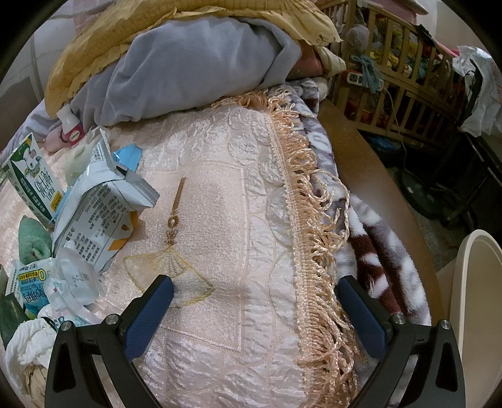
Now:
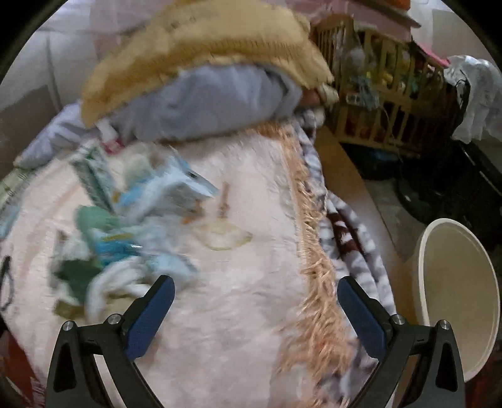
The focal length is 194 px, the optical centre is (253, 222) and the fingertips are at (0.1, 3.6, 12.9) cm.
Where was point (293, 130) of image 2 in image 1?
[288, 99]
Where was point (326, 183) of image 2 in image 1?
[341, 176]
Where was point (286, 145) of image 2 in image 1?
[278, 118]
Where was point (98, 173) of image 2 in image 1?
[29, 176]
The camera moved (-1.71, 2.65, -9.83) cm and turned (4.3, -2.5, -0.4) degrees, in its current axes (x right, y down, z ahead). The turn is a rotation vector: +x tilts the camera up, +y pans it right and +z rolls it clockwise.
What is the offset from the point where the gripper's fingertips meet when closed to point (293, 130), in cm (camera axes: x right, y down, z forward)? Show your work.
Same point in image 1: (288, 99)
Lens distortion: too large to triangulate
Estimated depth ≈ 30.0 cm
Right of the camera ≈ 6.8 cm
Down from the camera ≈ -15.7 cm
From the fingertips = (right, down, depth) − fingertips = (6.8, -15.7, 30.0) − (0.1, 3.6, 12.9) = (6.7, -19.3, 17.1) cm
Between the fingers? no
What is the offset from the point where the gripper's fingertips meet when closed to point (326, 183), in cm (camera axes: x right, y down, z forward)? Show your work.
Same point in image 1: (341, 176)
Lens distortion: small
Without the rotation = (341, 176) rotated by (-4.3, 2.5, 0.4) degrees = (350, 191)
Parallax in x = 350 − 326 = 24 px
Pixels from centre = 350 − 253 = 97 px
Depth = (focal length × move right − pixels from centre × move ahead) / parallax = (194 × (-1.71) − 97 × (-9.83)) / 24 = (-331.74 − (-953.51)) / 24 = 621.77 / 24 = 25.9 cm
Right of the camera ≈ 10.4 cm
Down from the camera ≈ -5.5 cm
From the fingertips = (right, down, depth) − fingertips = (10.4, -5.5, 25.9) − (0.1, 3.6, 12.9) = (10.3, -9.1, 13.0) cm
Between the fingers? no
